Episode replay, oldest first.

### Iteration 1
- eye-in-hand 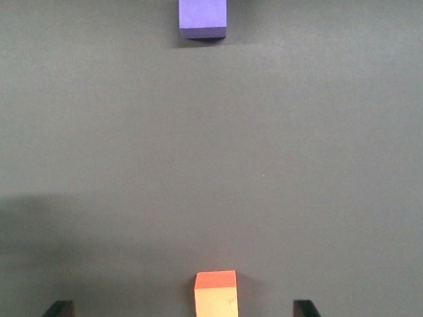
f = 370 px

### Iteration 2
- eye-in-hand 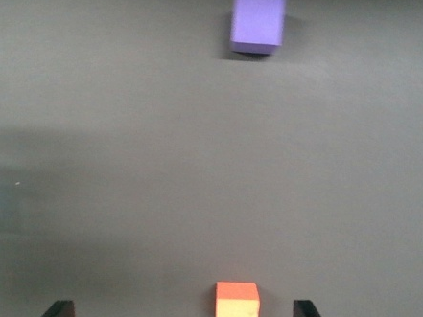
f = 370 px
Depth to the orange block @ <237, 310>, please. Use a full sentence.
The z-distance from the camera to the orange block @ <237, 310> is 522 millimeters.
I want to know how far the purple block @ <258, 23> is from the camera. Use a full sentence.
From the viewpoint of this photo, the purple block @ <258, 23> is 500 millimeters away.
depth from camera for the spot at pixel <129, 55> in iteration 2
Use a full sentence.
Looking through the camera, the spot at pixel <129, 55> in iteration 2 is about 560 millimeters away.
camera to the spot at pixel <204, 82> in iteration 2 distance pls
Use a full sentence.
From the lens, the spot at pixel <204, 82> in iteration 2 is about 561 millimeters away.
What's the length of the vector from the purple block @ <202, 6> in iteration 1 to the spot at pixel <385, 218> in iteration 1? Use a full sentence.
The distance separating the purple block @ <202, 6> in iteration 1 and the spot at pixel <385, 218> in iteration 1 is roughly 402 millimeters.
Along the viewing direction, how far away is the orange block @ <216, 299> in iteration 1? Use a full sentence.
The image puts the orange block @ <216, 299> in iteration 1 at a depth of 518 millimeters.
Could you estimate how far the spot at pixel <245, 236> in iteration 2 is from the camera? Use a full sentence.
Relative to the camera, the spot at pixel <245, 236> in iteration 2 sits at a depth of 575 millimeters.
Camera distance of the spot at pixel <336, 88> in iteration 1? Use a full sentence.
Looking through the camera, the spot at pixel <336, 88> in iteration 1 is about 548 millimeters away.
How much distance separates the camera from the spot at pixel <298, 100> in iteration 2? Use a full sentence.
Along the camera's viewing axis, the spot at pixel <298, 100> in iteration 2 is 561 millimeters out.
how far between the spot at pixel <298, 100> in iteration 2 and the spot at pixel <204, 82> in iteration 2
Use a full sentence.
Going straight from the spot at pixel <298, 100> in iteration 2 to the spot at pixel <204, 82> in iteration 2 covers 144 millimeters.
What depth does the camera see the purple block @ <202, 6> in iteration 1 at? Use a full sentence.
The image puts the purple block @ <202, 6> in iteration 1 at a depth of 489 millimeters.
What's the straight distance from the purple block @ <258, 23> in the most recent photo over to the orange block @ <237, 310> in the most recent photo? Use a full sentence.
Measured in 3D, the distance from the purple block @ <258, 23> in the most recent photo to the orange block @ <237, 310> in the most recent photo is 398 millimeters.
